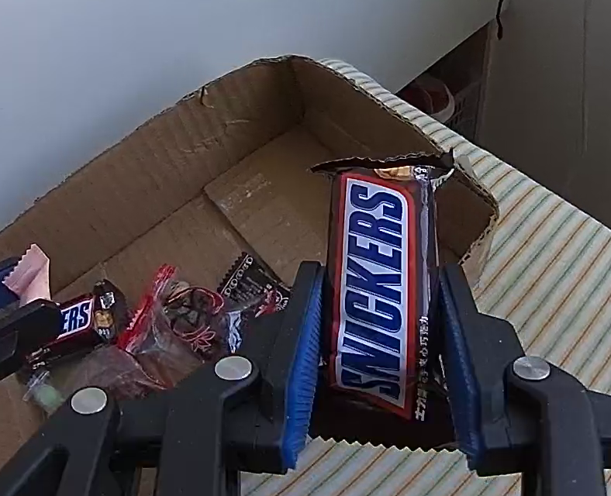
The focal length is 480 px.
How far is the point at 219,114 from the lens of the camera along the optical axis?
273 mm

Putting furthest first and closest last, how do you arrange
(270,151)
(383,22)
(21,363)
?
(383,22)
(270,151)
(21,363)

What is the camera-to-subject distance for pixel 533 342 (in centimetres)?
21.5

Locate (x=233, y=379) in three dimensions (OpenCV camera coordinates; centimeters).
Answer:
(-1.3, 2.4, 8.3)

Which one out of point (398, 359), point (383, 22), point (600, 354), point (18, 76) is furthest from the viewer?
point (383, 22)

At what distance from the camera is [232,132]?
28.4 centimetres

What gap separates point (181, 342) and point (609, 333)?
0.208 m

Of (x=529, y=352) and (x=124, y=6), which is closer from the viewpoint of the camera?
(x=529, y=352)

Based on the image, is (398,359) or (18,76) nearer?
(398,359)

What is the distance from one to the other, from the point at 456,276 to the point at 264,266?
0.532 feet

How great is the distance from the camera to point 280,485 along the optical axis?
0.206 m

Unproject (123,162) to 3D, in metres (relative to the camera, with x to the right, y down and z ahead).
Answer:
(-0.104, -0.044, 0.255)

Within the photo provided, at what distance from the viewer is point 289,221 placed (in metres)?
0.271

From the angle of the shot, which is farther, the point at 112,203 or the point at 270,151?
the point at 270,151

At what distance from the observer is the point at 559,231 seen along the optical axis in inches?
9.40

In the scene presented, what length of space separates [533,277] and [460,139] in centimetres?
10.3

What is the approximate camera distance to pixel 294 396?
8.1 centimetres

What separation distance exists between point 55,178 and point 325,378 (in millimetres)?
261

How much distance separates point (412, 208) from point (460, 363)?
0.043 meters

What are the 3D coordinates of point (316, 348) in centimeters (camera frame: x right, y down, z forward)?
(0.2, 2.2, 10.2)

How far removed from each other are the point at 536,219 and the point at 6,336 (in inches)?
10.31

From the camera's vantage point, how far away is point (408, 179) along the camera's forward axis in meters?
0.116

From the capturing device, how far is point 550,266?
9.09 inches
